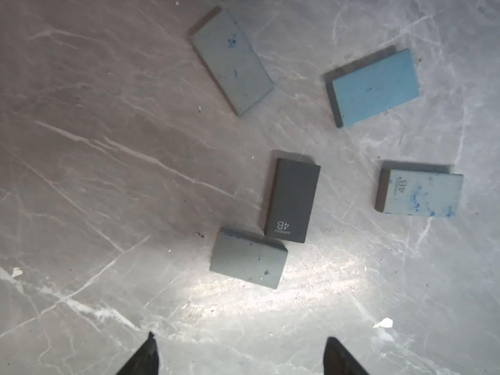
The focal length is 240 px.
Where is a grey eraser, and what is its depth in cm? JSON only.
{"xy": [413, 192], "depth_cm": 14.4}
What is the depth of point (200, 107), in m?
0.143
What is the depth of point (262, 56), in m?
0.139
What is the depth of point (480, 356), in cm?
17.4
